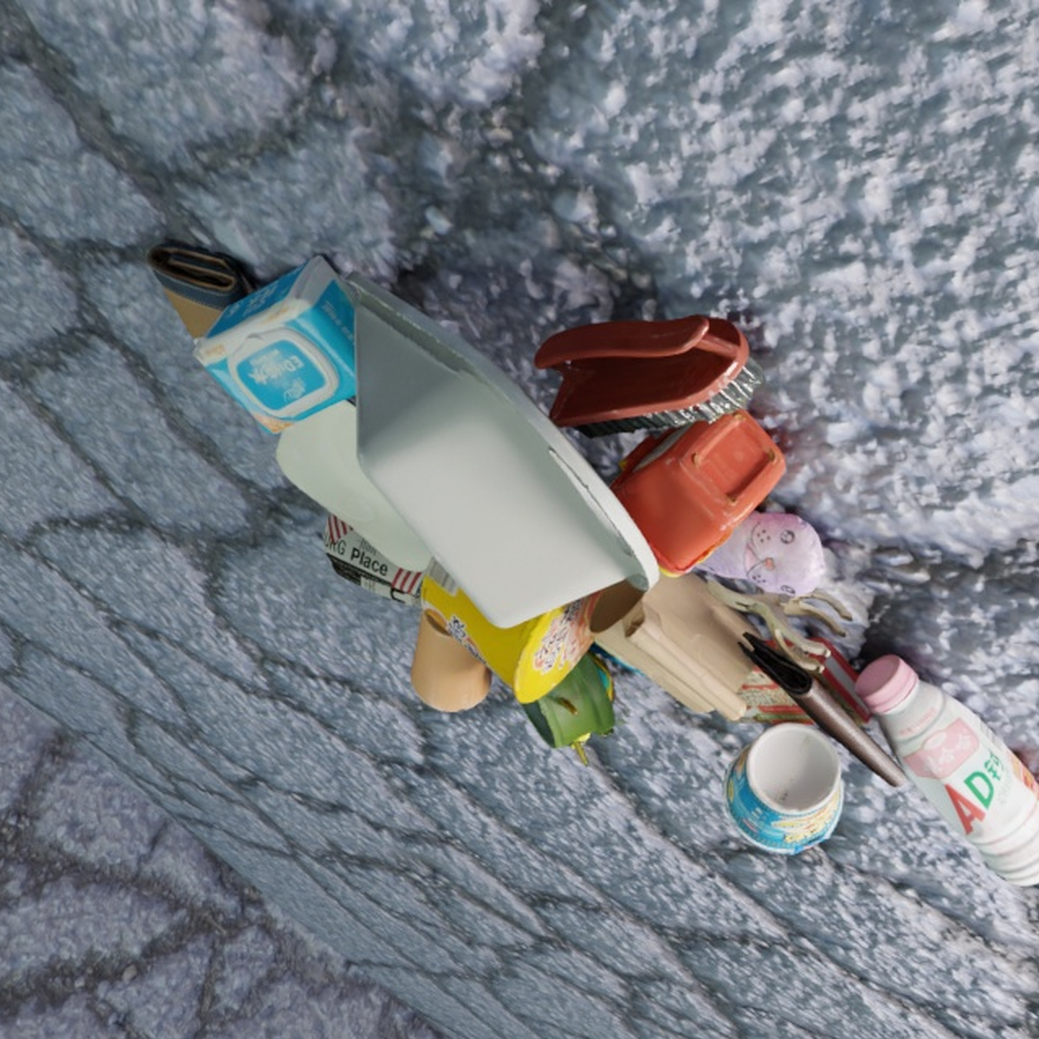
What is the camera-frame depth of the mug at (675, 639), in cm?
108.2
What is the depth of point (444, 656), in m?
1.33
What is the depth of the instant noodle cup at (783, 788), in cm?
116.1
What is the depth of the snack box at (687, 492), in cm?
92.2
